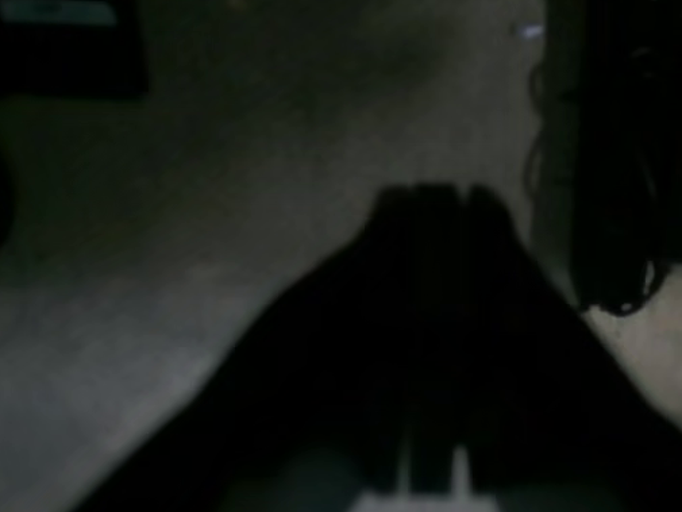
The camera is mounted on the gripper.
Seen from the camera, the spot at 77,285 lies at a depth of 0.438 meters.
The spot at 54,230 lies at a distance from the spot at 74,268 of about 0.025 meters.
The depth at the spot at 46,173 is 0.404 meters.
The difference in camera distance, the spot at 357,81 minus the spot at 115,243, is -0.064 meters.
